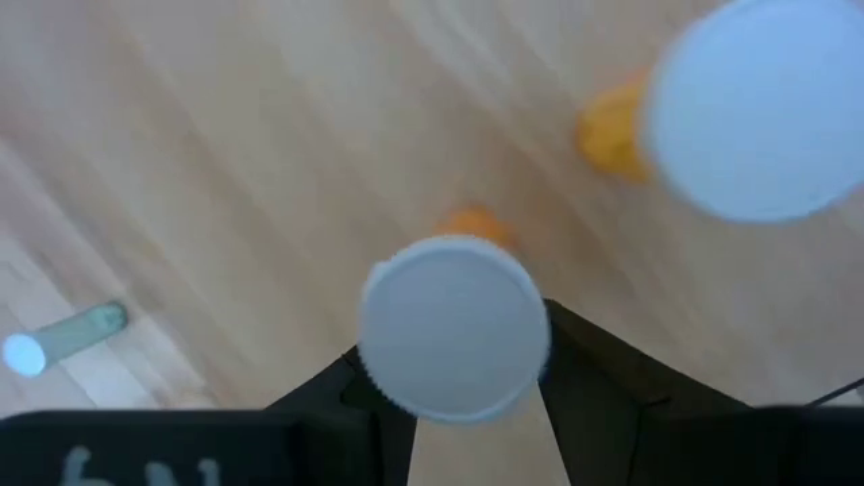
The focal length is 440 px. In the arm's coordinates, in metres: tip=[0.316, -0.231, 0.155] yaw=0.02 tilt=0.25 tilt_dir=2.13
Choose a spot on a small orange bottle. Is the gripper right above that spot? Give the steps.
Small orange bottle: pixel (456, 328)
Going straight down, the gripper lands at: (479, 318)
Offset right in the image ≈ -0.002 m
Offset up in the image ≈ 0.015 m (as if seen from straight overhead; perspective puts the point's pixel below the landing spot)
Image right, in the arm's axes = (cos(yaw), sin(yaw)) = (cos(0.02), sin(0.02)) = (1.000, 0.020)
Image up, in the arm's axes = (-sin(yaw), cos(yaw)) = (-0.020, 1.000)
Move = offset right × image right + offset up × image up = -0.002 × (1.000, 0.020) + 0.015 × (-0.020, 1.000) = (-0.002, 0.015) m
Target = tip + move = (0.316, -0.231) + (-0.002, 0.015) = (0.314, -0.216) m
Length of the move = √((-0.002)² + 0.015²) = 0.015 m
Lined up (within 0.02 m)? 0.015 < 0.02, so yes
